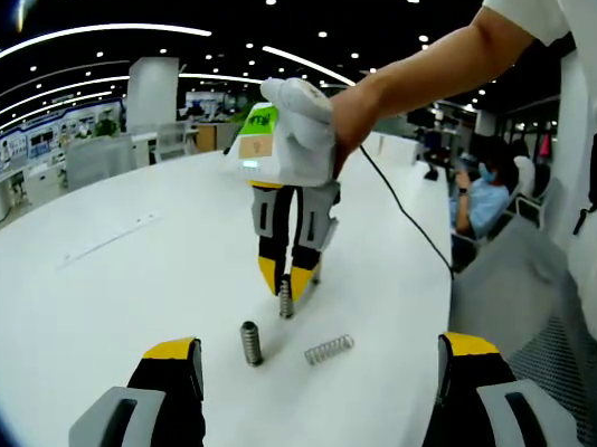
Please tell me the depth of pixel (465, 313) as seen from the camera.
10.3 inches.
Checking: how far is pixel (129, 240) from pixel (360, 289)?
17.3 inches.
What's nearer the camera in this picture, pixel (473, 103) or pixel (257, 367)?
Pixel (257, 367).
